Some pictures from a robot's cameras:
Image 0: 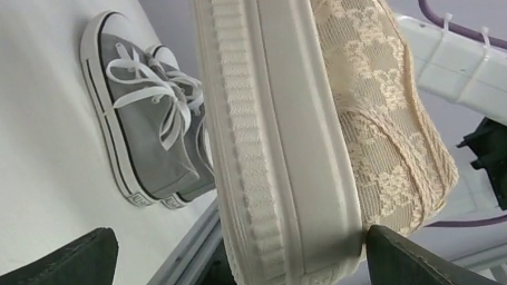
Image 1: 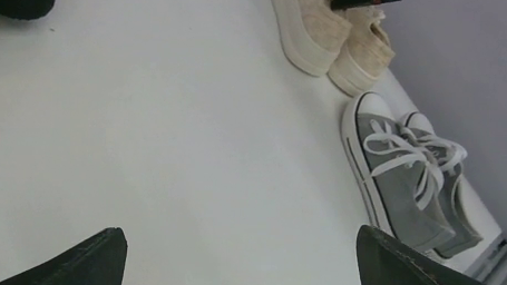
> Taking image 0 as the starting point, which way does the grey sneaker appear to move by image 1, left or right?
right
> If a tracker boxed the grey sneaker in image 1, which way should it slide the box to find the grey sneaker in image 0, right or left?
left
